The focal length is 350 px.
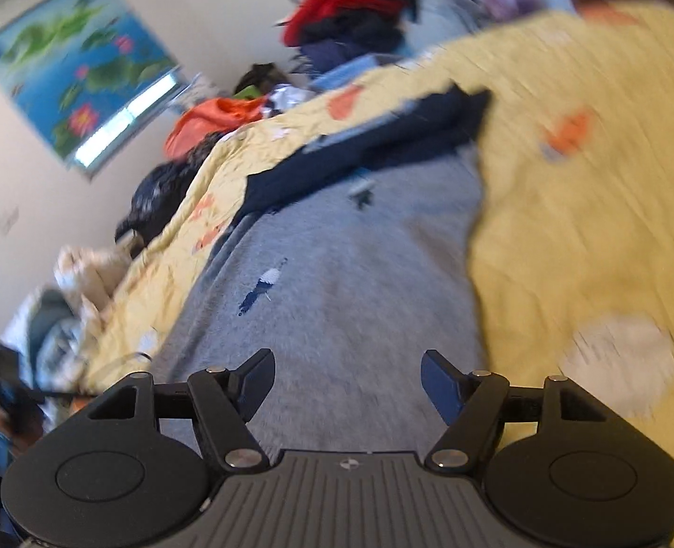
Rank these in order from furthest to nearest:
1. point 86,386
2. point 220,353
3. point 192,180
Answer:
point 192,180, point 86,386, point 220,353

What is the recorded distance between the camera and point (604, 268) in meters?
0.176

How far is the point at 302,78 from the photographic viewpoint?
252.0 cm

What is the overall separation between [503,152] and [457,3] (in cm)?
175.4

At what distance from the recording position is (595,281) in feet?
0.578

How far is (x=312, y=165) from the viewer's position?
49.8cm

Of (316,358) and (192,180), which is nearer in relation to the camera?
(316,358)

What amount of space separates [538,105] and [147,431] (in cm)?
43.5

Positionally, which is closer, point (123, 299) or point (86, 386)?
point (86, 386)

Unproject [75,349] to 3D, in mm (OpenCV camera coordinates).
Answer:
(-615, 176, 641)

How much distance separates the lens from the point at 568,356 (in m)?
0.162

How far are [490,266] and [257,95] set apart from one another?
8.459 feet

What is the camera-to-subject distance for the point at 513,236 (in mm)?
239

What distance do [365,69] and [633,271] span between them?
918mm

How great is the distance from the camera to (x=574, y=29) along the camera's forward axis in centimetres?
38.2

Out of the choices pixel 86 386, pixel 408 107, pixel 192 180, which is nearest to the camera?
pixel 408 107

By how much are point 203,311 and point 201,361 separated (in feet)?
0.276

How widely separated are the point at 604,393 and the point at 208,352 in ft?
1.208

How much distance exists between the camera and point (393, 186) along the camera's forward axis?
1.204 ft

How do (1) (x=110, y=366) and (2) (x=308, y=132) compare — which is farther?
(2) (x=308, y=132)

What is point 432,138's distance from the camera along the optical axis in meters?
0.373

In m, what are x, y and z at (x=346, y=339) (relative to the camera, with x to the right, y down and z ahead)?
(0.007, 0.050, 0.265)

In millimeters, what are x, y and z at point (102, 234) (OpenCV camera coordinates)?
(-1562, -260, 1946)
